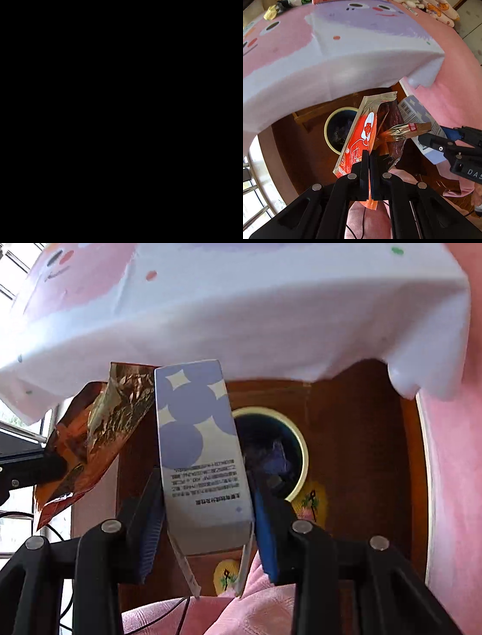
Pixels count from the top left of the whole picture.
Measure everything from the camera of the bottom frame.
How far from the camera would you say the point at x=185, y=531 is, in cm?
10.1 cm
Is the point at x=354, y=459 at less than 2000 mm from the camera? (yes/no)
yes
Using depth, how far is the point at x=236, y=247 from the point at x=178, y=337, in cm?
10.6 cm
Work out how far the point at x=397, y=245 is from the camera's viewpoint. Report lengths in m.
0.167 m
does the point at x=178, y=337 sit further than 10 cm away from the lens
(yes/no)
yes
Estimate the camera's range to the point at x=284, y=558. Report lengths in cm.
7.6 cm
